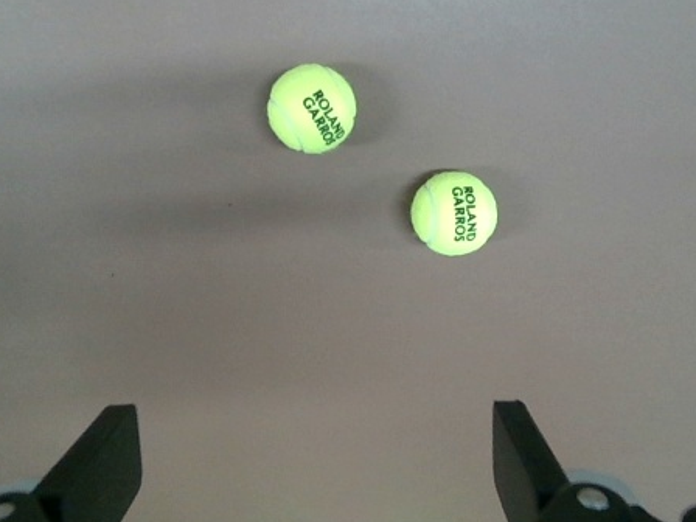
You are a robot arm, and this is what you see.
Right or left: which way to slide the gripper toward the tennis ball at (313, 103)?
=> For the tennis ball at (313, 103), it's left.
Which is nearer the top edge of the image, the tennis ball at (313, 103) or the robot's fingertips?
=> The tennis ball at (313, 103) is nearer the top of the image than the robot's fingertips.
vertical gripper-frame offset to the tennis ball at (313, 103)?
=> Moving 9.4 cm up aligns it.
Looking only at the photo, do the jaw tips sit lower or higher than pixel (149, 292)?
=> The jaw tips are lower in the photo.
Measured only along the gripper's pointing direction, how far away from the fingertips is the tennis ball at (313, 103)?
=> 29.2 cm in the pointing direction.
